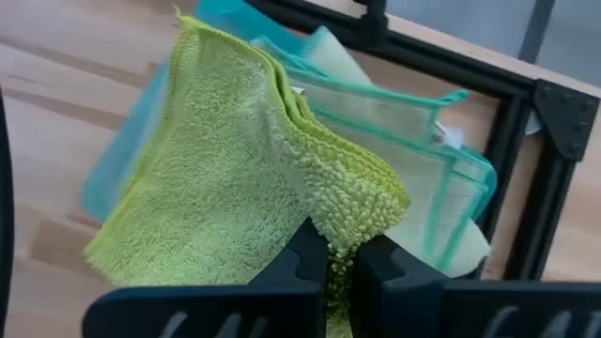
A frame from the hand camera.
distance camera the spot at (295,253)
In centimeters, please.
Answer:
7.2 centimeters
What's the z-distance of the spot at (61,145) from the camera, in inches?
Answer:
11.0 inches
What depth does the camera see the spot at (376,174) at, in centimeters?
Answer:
9.0 centimeters
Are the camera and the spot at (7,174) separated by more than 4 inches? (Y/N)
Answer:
Y
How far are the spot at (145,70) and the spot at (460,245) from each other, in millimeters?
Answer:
302 millimeters
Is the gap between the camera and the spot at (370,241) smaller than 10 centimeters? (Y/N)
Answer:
Y
